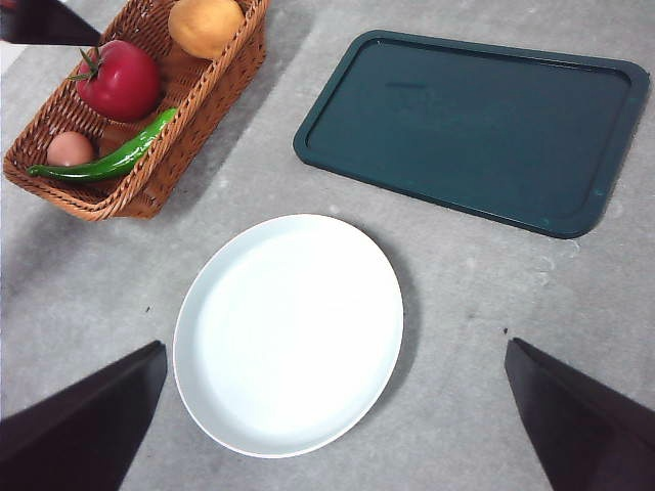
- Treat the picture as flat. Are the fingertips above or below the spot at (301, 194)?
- below
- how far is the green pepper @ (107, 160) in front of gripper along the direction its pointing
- about 349mm
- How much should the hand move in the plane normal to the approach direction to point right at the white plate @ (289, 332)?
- 37mm left, then 121mm down
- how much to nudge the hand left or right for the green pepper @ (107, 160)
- 223mm left
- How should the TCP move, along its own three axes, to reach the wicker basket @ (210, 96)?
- 123mm left, then 43mm up, then 372mm forward
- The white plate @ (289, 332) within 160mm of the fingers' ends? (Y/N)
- N
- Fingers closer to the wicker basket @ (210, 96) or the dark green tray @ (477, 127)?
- the dark green tray
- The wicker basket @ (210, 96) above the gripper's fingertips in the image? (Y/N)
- Y
